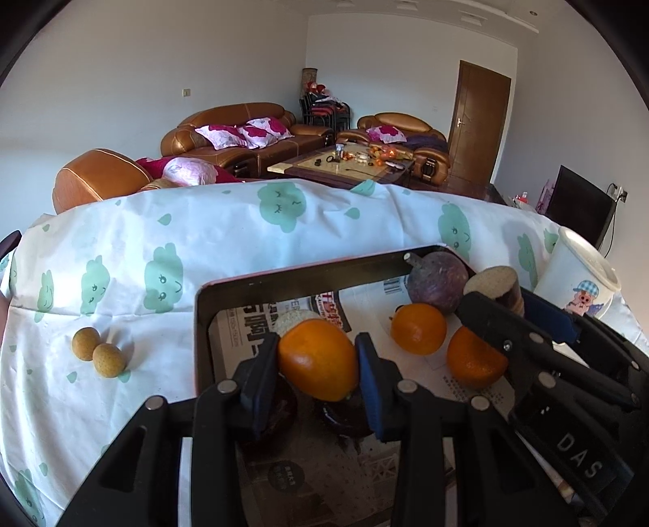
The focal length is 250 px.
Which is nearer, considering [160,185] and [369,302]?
[369,302]

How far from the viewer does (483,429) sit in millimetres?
50

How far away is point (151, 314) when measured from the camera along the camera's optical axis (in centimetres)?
17.2

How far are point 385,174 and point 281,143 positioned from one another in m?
1.412

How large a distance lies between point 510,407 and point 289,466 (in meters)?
0.155

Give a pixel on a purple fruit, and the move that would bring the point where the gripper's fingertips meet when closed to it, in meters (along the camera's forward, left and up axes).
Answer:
(438,282), offset (0.032, -0.087, 0.031)

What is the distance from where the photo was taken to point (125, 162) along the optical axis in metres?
0.779

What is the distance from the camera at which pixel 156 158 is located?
1.882 meters

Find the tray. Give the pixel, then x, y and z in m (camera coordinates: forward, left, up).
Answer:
(284, 280), at (0.162, 0.021, -0.002)

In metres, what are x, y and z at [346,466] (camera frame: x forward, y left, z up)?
(0.105, -0.016, -0.102)

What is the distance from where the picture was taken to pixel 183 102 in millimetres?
1832

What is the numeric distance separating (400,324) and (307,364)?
3.27 inches

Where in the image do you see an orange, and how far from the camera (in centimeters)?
[319, 359], 9.7 centimeters

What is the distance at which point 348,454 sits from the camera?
11.0 centimetres

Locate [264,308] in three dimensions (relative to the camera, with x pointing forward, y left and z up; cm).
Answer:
(17.3, 3.8, -2.2)

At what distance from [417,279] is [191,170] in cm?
123.0

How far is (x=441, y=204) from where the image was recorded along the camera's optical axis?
0.229 meters

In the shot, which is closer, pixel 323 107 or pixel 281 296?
pixel 281 296

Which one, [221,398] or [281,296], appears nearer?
[221,398]

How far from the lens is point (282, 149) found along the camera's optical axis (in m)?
2.226

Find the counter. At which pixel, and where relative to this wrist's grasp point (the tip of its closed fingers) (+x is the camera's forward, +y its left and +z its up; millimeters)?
(203, 243), offset (65, 97, 64)
